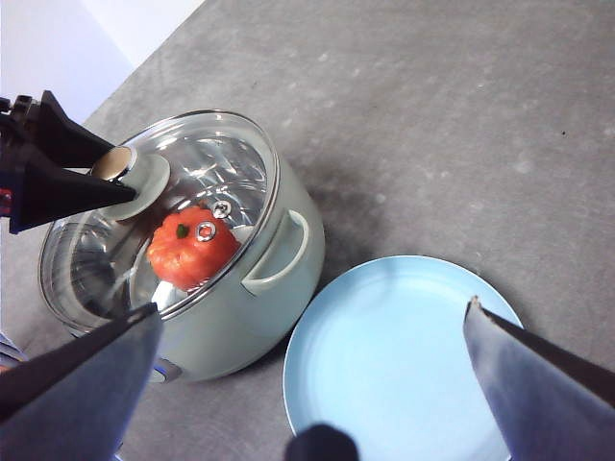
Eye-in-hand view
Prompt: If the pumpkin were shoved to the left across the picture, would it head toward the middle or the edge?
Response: the edge

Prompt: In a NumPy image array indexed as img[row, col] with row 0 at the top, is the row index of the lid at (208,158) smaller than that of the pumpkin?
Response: yes

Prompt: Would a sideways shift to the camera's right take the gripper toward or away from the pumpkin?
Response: away from

